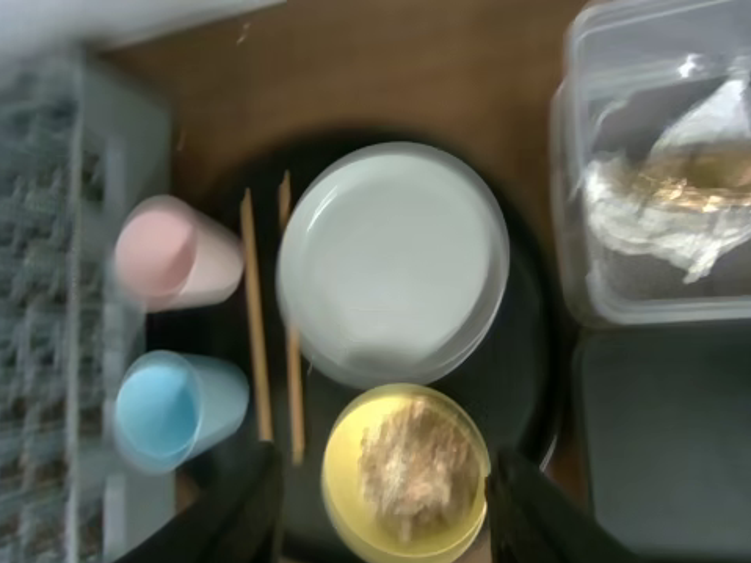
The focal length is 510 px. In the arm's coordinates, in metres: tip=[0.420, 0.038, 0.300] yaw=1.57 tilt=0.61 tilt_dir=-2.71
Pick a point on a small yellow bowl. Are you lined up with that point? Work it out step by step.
Small yellow bowl: at (353, 510)
Where the gripper would land if lowered straight down: (498, 375)
Error right in the image ≈ -0.105 m
Error up in the image ≈ -0.101 m
Image right, in the arm's axes = (cos(yaw), sin(yaw)) = (cos(1.57), sin(1.57)) = (0.001, 1.000)
Image up, in the arm's axes = (-sin(yaw), cos(yaw)) = (-1.000, 0.001)
Move = error right · image right + error up · image up = -0.105 · (0.001, 1.000) + (-0.101) · (-1.000, 0.001) = (0.101, -0.105) m
Target = tip + move = (0.420, 0.038) + (0.101, -0.105) = (0.521, -0.067) m
Length of the move = √(0.101² + (-0.105)²) = 0.146 m
Lined up (within 0.02 m)? 0.146 ≥ 0.02, so no
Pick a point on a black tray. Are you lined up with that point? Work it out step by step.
Black tray: at (507, 385)
Where the gripper would land if lowered straight down: (498, 375)
Error right in the image ≈ 0.006 m
Error up in the image ≈ -0.007 m
Image right, in the arm's axes = (cos(yaw), sin(yaw)) = (cos(1.57), sin(1.57)) = (0.001, 1.000)
Image up, in the arm's axes = (-sin(yaw), cos(yaw)) = (-1.000, 0.001)
Move = error right · image right + error up · image up = 0.006 · (0.001, 1.000) + (-0.007) · (-1.000, 0.001) = (0.007, 0.006) m
Target = tip + move = (0.420, 0.038) + (0.007, 0.006) = (0.427, 0.044) m
Length of the move = √(0.007² + 0.006²) = 0.009 m
Lined up (within 0.02 m)? 0.009 < 0.02, so yes
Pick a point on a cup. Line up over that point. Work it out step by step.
Cup: at (184, 392)
Where the gripper would land if lowered straight down: (498, 375)
Error right in the image ≈ -0.240 m
Error up in the image ≈ -0.017 m
Image right, in the arm's axes = (cos(yaw), sin(yaw)) = (cos(1.57), sin(1.57)) = (0.001, 1.000)
Image up, in the arm's axes = (-sin(yaw), cos(yaw)) = (-1.000, 0.001)
Move = error right · image right + error up · image up = -0.240 · (0.001, 1.000) + (-0.017) · (-1.000, 0.001) = (0.017, -0.240) m
Target = tip + move = (0.420, 0.038) + (0.017, -0.240) = (0.437, -0.202) m
Length of the move = √(0.017² + (-0.240)²) = 0.241 m
Lined up already (within 0.02 m)? 0.241 ≥ 0.02, so no
